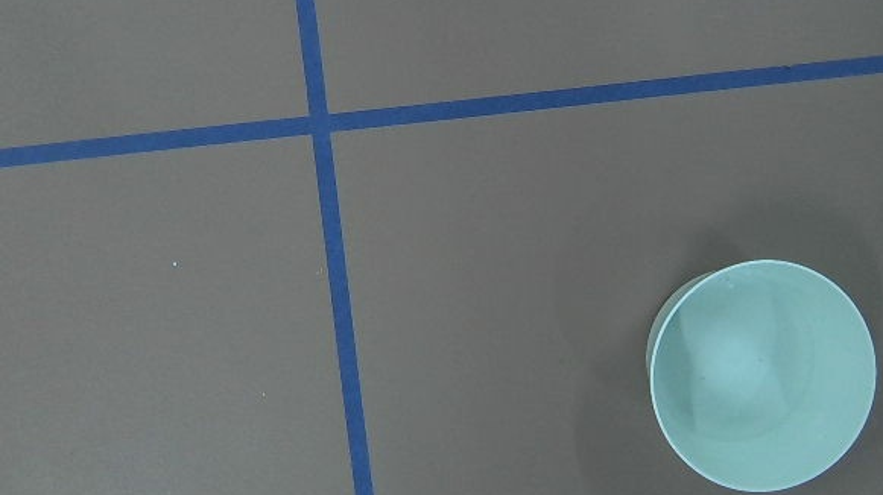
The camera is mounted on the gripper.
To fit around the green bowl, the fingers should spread 11.8 cm.
